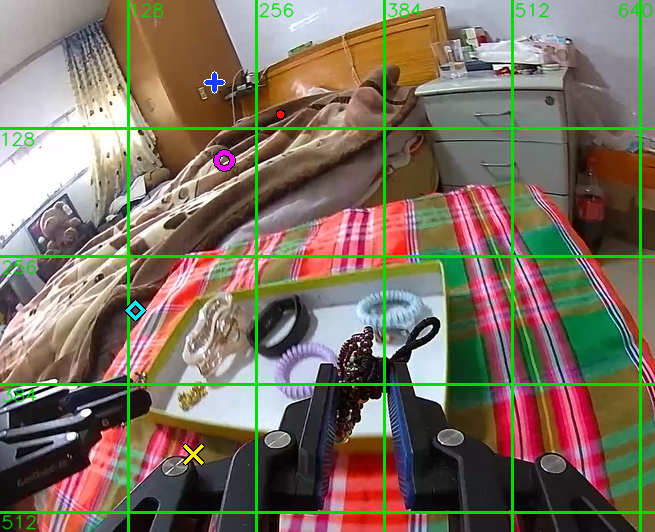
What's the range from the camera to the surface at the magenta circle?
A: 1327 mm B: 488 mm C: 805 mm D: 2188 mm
A

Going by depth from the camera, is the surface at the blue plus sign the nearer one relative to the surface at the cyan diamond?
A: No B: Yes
A

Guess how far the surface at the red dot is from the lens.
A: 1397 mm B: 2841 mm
A

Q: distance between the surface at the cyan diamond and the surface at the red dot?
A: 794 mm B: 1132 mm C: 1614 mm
B

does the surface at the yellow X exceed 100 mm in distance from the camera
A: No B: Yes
B

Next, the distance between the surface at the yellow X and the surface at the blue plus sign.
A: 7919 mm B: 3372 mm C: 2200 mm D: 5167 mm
C

